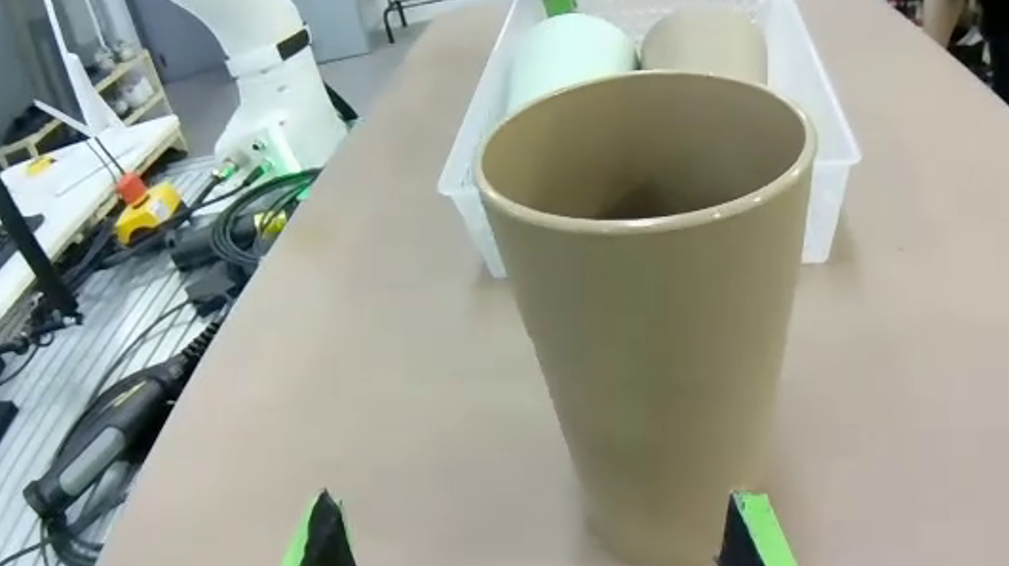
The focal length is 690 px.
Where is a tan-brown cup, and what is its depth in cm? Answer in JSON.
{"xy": [645, 196], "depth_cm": 22.1}
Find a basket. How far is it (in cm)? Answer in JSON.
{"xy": [631, 0], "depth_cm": 51.6}
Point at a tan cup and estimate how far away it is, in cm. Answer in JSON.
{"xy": [700, 38], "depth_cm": 39.1}
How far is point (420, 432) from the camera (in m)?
0.318
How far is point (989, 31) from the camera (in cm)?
150.5
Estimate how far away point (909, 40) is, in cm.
59.2
